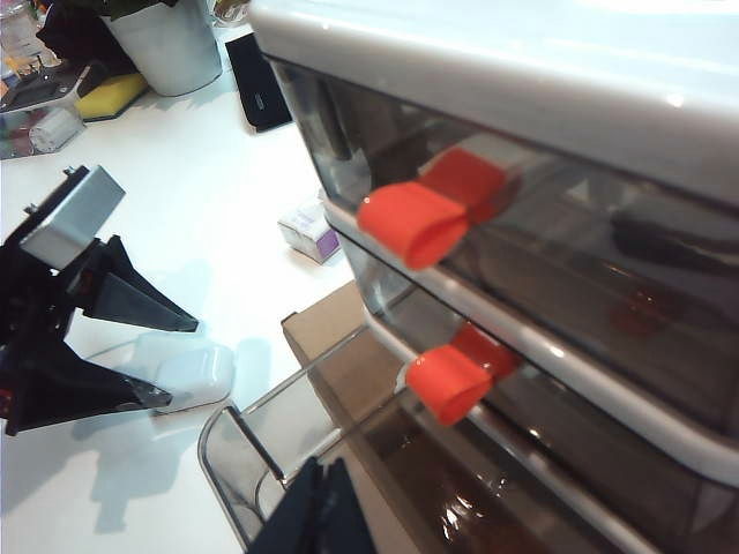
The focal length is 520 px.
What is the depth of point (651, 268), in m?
0.068
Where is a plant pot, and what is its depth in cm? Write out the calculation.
Position in the image: (168, 40)
Endpoints: (131, 58), (213, 38)
Span in the image = sqrt((213 - 131)^2 + (58 - 38)^2) = 84 px
Actual span: about 12.9 cm
Distance from the camera = focal length * actual span / span in the image = 520 * 12.9 / 84 = 79.9 cm
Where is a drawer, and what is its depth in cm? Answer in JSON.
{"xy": [684, 510], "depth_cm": 10.0}
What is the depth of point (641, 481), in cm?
10.5
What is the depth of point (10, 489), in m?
0.350
